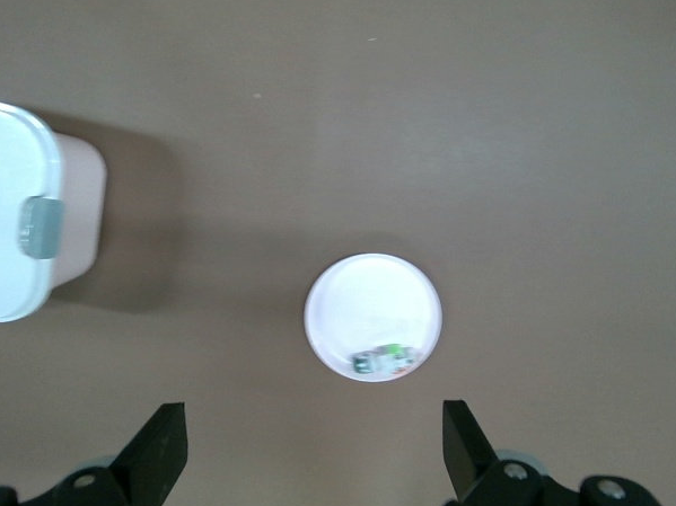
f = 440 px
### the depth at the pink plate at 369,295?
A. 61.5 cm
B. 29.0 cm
A

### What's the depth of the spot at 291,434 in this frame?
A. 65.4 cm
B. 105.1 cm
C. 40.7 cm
A

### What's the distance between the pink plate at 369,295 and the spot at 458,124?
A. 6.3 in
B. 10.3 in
B

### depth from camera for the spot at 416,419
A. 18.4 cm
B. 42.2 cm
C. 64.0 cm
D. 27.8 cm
C

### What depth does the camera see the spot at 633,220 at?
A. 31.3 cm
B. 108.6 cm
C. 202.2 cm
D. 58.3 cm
D

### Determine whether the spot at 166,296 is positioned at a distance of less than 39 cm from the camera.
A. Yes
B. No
B

